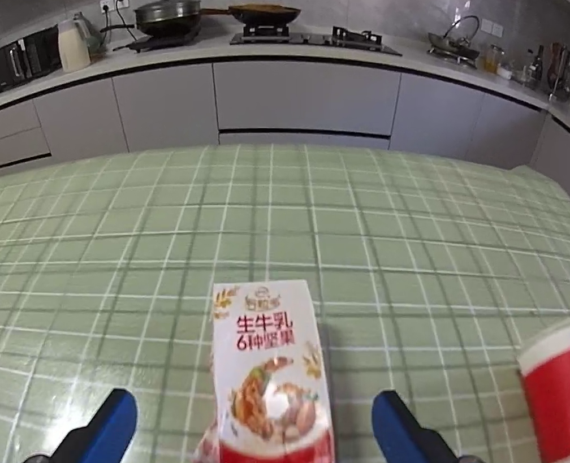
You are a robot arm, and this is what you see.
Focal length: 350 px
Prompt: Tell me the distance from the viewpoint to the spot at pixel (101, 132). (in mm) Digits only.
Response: 1382

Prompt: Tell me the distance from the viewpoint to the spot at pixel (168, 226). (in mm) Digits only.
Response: 262

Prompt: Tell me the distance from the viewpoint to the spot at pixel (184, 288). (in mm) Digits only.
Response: 215

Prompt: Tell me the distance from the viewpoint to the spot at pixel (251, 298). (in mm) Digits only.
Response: 167

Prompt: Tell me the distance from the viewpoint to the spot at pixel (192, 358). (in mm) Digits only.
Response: 176

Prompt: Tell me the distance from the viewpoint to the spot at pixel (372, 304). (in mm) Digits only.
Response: 211

